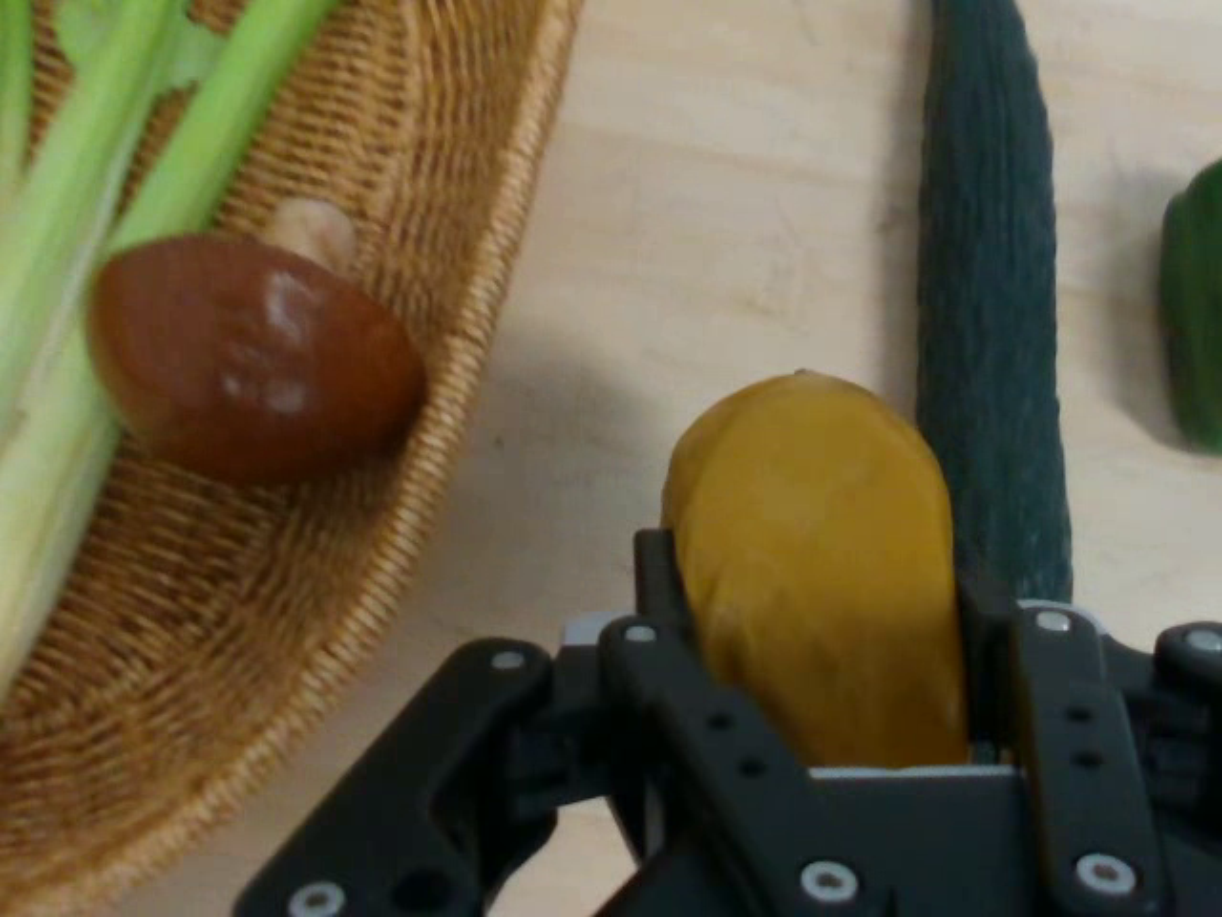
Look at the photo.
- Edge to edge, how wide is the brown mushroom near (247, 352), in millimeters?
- 65mm
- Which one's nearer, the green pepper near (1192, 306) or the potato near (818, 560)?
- the potato
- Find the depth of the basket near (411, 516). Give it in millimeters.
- 247mm
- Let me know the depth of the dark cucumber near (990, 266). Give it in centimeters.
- 30.9cm
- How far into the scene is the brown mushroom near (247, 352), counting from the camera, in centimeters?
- 24.6cm
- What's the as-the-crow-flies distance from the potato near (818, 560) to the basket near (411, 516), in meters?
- 0.110m
